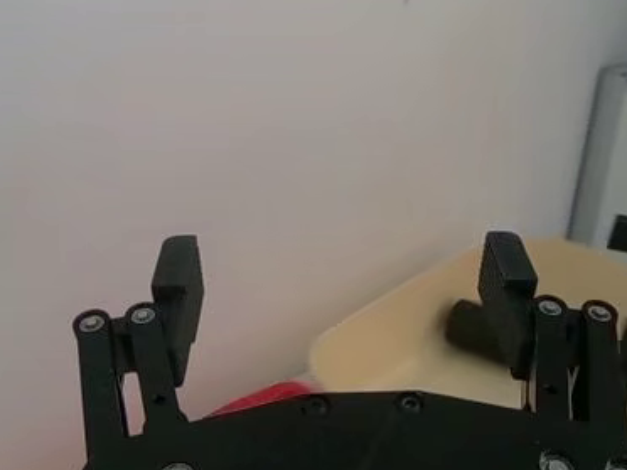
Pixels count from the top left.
**Question:** camera to the spot at 34,218 distance pls
**Answer:** 0.355 m.

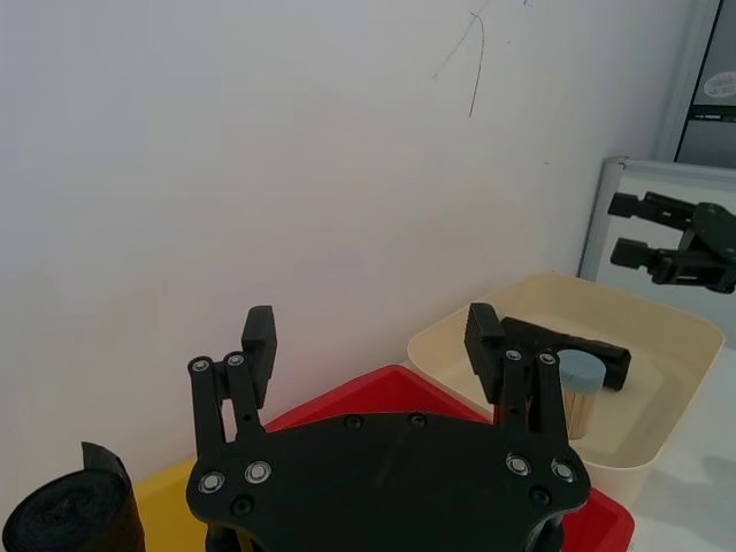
**Question:** camera to the spot at 46,182 distance pls
**Answer:** 0.268 m.

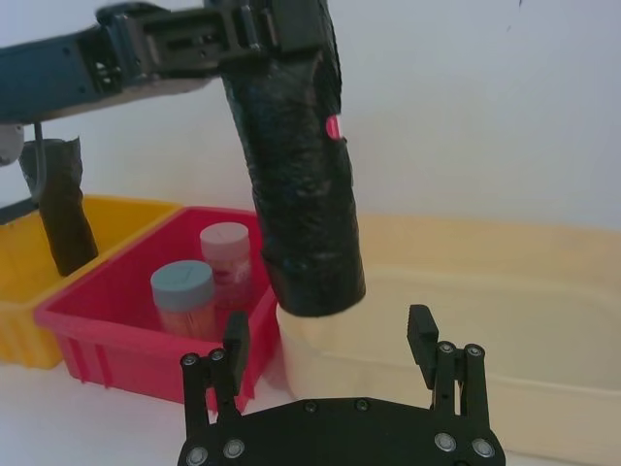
**Question:** camera to the spot at 533,396 distance pls
**Answer:** 0.219 m.

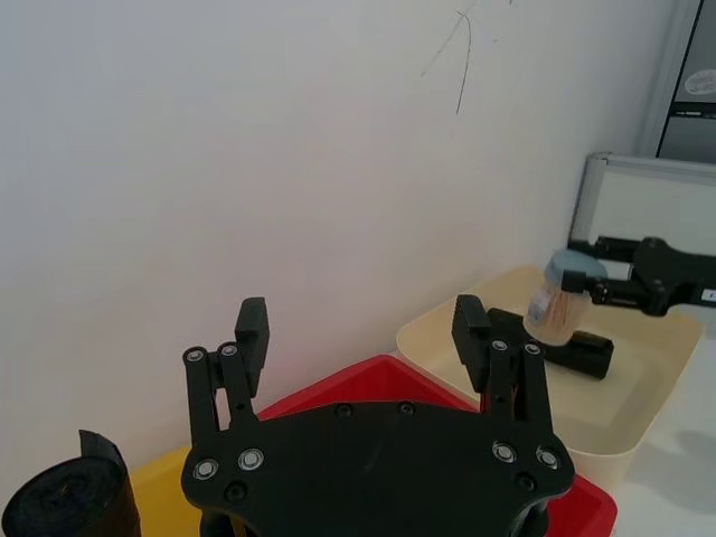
**Question:** camera to the spot at 72,220 distance pls
**Answer:** 0.284 m.

